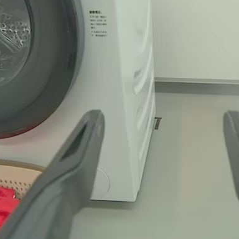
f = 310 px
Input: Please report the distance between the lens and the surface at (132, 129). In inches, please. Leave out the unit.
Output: 23.8
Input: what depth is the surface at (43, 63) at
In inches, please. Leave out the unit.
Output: 19.4
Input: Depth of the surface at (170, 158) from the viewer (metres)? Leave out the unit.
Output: 0.827
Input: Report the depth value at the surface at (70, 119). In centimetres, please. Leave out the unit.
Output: 57.9
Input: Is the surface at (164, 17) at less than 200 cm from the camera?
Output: Yep
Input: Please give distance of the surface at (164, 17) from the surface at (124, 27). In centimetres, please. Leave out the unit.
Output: 53.9
